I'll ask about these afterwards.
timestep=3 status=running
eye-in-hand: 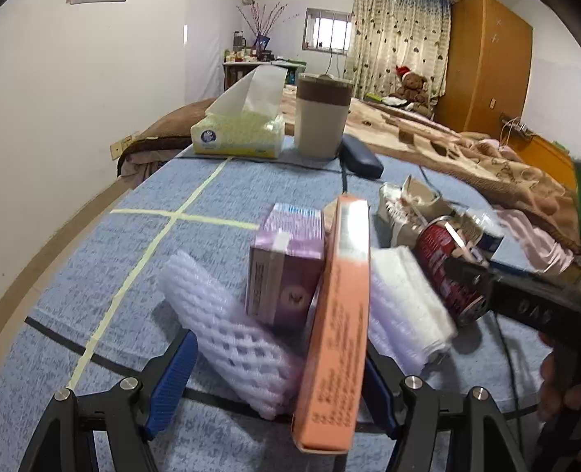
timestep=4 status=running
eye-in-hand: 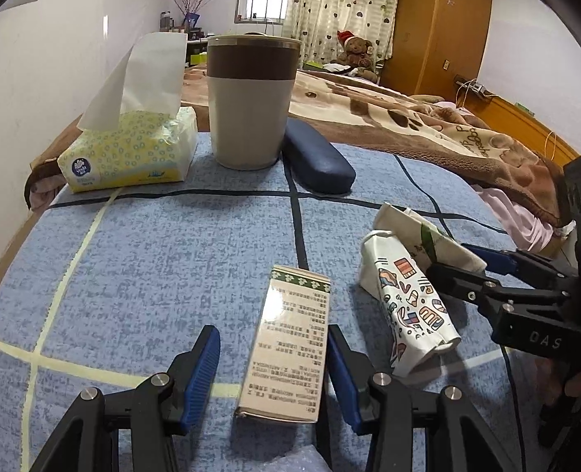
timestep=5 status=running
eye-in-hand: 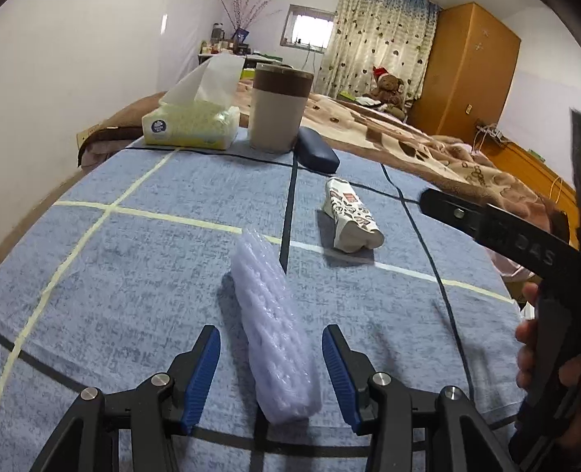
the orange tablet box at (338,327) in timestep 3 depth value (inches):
3.2
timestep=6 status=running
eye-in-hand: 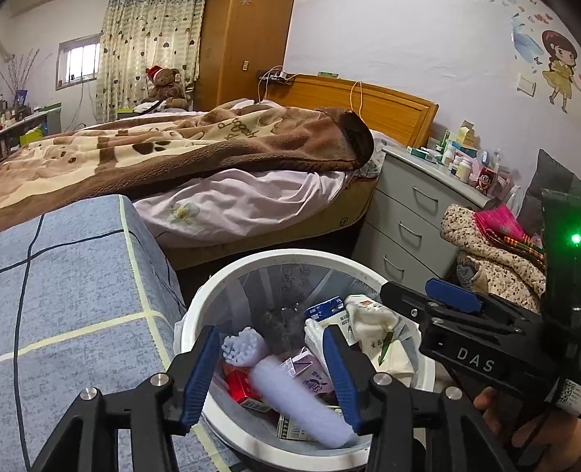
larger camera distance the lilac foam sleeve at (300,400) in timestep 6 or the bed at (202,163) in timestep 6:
bed
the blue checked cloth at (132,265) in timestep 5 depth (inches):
6.0
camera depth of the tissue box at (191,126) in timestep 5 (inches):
12.1
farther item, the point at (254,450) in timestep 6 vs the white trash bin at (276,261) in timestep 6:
white trash bin at (276,261) in timestep 6
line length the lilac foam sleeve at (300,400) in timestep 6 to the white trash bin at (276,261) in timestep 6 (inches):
6.1
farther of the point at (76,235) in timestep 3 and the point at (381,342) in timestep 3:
point at (76,235) in timestep 3
